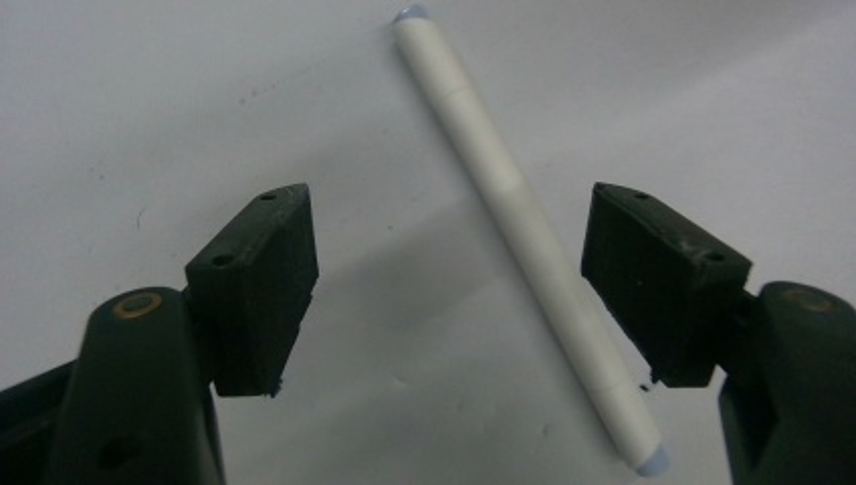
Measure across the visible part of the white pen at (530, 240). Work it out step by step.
True size ≈ 1.3 cm
Opposite edges: (511, 252), (552, 229)
Size in pixels = sqrt((552 - 511)^2 + (252 - 229)^2) = 47 px
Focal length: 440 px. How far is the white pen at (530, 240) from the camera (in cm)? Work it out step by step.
Depth = focal length * true size / size in pixels = 440 * 1.3 / 47 = 12.2 cm
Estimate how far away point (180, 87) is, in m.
0.130
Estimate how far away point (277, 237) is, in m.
0.085
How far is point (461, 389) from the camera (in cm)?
12.8
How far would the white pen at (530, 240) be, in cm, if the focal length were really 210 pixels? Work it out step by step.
Depth = focal length * true size / size in pixels = 210 * 1.3 / 47 = 5.8 cm
